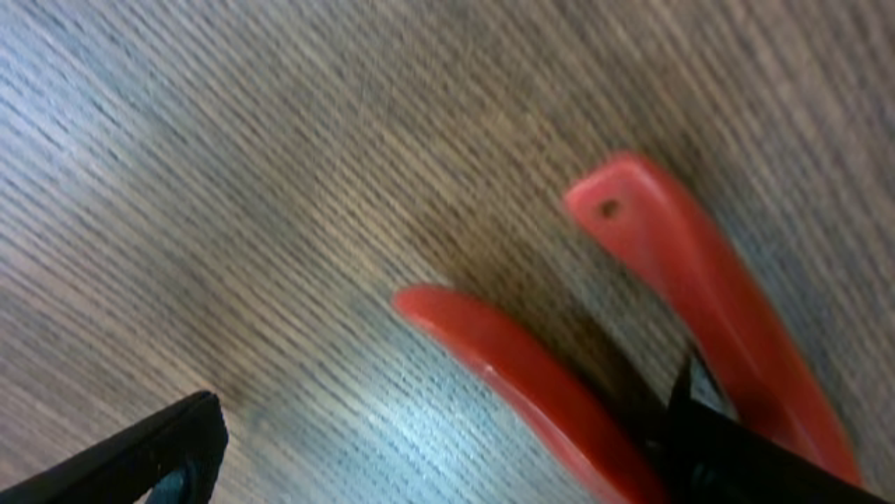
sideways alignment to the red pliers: Right: 0.034 metres
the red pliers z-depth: 0.079 metres
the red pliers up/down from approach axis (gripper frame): Up: 0.045 metres
